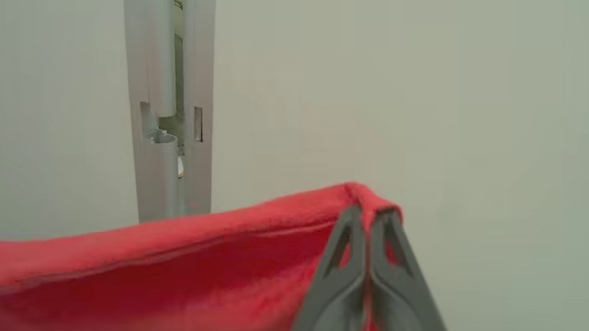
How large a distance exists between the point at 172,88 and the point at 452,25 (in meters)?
0.277

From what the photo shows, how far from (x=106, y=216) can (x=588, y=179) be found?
521mm

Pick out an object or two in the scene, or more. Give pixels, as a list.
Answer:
- red cloth [77, 316]

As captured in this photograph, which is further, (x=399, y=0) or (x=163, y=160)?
(x=163, y=160)

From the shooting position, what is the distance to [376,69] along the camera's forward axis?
0.382 meters

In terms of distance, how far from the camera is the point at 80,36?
409 millimetres

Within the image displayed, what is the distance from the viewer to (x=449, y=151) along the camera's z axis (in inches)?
15.56

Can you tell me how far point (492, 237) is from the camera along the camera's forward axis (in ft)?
1.369

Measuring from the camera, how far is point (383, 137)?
0.402 m

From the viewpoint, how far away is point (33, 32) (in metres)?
0.415

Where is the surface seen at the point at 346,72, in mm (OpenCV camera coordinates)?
(50, -89, 388)

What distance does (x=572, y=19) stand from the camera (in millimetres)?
337

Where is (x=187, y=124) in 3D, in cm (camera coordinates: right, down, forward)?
(-10.7, -4.1, 43.2)

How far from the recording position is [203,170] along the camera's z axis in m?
0.446

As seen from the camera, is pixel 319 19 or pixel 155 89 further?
pixel 155 89

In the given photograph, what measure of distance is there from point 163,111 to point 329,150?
0.561ft

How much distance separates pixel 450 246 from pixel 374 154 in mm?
138
